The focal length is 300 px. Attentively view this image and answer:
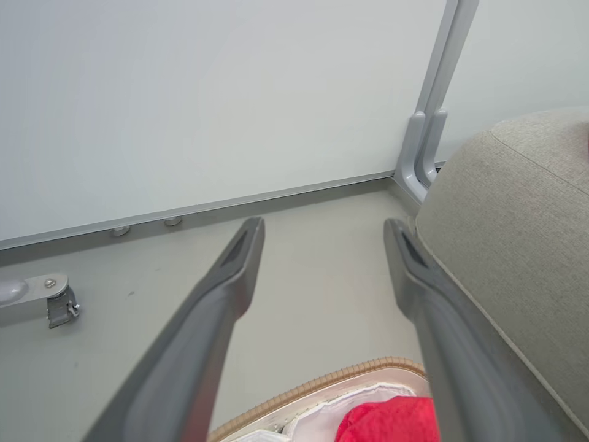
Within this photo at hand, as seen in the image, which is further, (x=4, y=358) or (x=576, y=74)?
(x=576, y=74)

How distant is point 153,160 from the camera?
531 mm

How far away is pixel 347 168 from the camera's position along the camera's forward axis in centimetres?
69.7

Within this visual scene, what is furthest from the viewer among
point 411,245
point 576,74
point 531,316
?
point 576,74

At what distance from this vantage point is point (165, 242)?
2.150ft

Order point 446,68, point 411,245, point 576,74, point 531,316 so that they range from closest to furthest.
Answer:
point 411,245, point 531,316, point 446,68, point 576,74

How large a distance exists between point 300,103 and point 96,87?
1.043 feet

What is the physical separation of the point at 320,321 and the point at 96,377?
1.165 feet

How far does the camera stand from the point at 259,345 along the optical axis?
0.50m

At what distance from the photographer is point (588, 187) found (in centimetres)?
30.0

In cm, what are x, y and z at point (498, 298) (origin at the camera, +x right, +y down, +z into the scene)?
(28.1, 10.7, 39.3)

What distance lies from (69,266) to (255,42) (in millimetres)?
546

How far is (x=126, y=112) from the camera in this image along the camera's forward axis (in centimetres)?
46.5

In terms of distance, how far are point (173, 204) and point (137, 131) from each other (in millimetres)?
160

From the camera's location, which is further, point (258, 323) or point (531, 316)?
point (258, 323)

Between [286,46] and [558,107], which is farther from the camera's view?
[558,107]

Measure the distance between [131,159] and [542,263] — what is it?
0.62 meters

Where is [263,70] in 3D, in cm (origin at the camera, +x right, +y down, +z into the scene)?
(-5.1, -24.9, 49.0)

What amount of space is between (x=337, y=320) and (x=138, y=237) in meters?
0.45

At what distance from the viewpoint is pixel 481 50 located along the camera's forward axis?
1.974 ft

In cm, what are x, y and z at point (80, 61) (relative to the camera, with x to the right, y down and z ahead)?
(-28.8, -21.5, 40.3)

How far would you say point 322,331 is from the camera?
0.52m

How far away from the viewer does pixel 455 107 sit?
685 mm
